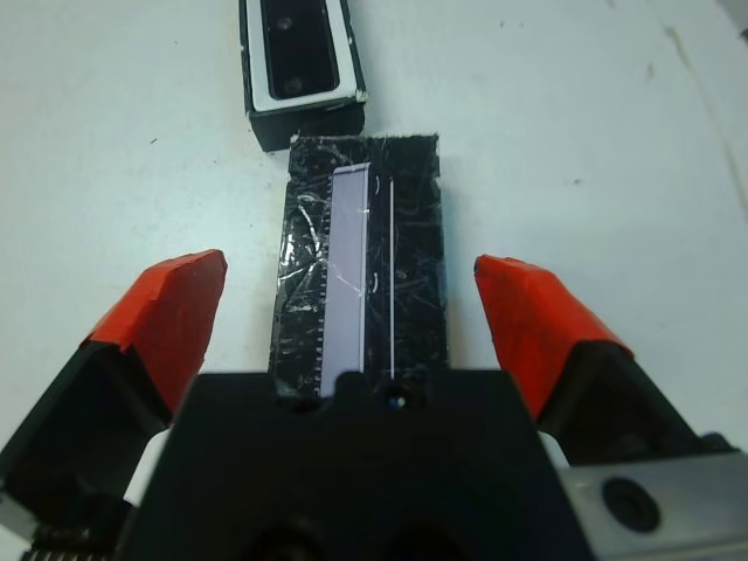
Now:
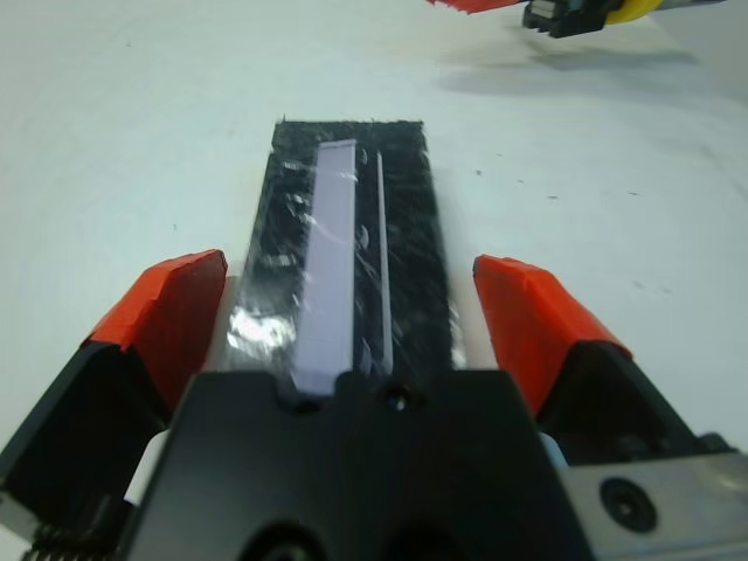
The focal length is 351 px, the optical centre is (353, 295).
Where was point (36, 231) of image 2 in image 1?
[77, 92]
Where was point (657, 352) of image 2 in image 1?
[514, 78]
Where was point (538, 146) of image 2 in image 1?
out of view
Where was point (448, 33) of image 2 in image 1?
out of view
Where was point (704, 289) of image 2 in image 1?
[558, 30]
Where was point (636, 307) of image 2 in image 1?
[504, 52]
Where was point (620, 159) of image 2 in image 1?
out of view
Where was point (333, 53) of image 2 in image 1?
out of view
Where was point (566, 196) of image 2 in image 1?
out of view
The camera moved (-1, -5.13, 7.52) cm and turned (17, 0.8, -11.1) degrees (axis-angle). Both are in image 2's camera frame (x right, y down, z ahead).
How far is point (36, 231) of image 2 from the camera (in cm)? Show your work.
Match in image 1: (77, 92)
Lens distortion: small
Without the rotation = (77, 92) rotated by (-17, -0.8, 11.1) degrees = (135, 170)
Shift in x = 135 - 36 = 99 px
Pixels from centre = 135 - 353 = -218 px
Depth = (focal length * move right - pixels from centre * move ahead) / shift = (351 * (-1) - (-218) * 7.52) / 99 = (-351 - (-1639.36)) / 99 = 1288.36 / 99 = 13.0 cm
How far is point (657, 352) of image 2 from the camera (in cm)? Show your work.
Match in image 1: (514, 78)
Lens distortion: small
Without the rotation = (514, 78) rotated by (-17, -0.8, 11.1) degrees = (516, 232)
Shift in x = 516 - 657 = -141 px
Pixels from centre = 516 - 353 = 163 px
Depth = (focal length * move right - pixels from centre * move ahead) / shift = (351 * (-1) - 163 * 7.52) / (-141) = (-351 - 1225.76) / (-141) = -1576.76 / (-141) = 11.2 cm
